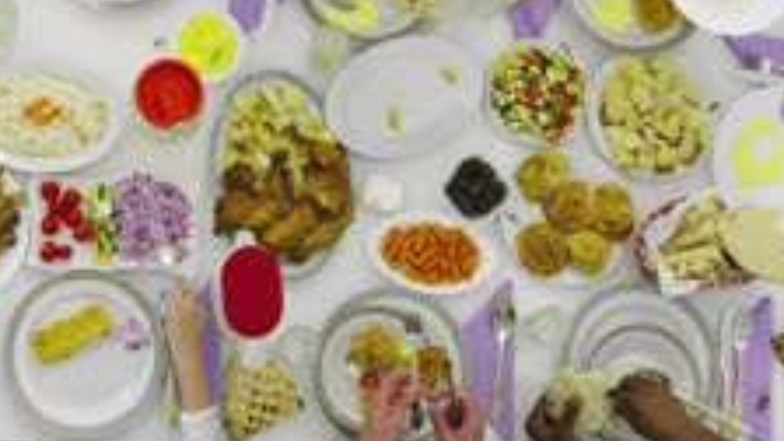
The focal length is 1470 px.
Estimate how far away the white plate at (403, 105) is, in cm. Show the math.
Endpoints: (325, 97), (482, 97)
Physical size ~ 28.4 cm
Apparent size = 482 - 325 = 157 px
Depth = focal length * physical size / apparent size = 1470 * 28.4 / 157 = 265.9 cm
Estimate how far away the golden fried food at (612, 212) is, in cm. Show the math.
Endpoints: (614, 183), (615, 241)
Physical size ~ 10.5 cm
Apparent size = sqrt((615 - 614)**2 + (241 - 183)**2) = 58 px
Depth = focal length * physical size / apparent size = 1470 * 10.5 / 58 = 266.1 cm
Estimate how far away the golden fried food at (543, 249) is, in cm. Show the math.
Endpoints: (543, 221), (543, 277)
Physical size ~ 10.0 cm
Apparent size = 277 - 221 = 56 px
Depth = focal length * physical size / apparent size = 1470 * 10.0 / 56 = 262.5 cm
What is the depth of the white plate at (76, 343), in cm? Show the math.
Endpoints: (82, 274), (82, 431)
Physical size ~ 27.5 cm
Apparent size = 431 - 274 = 157 px
Depth = focal length * physical size / apparent size = 1470 * 27.5 / 157 = 257.5 cm
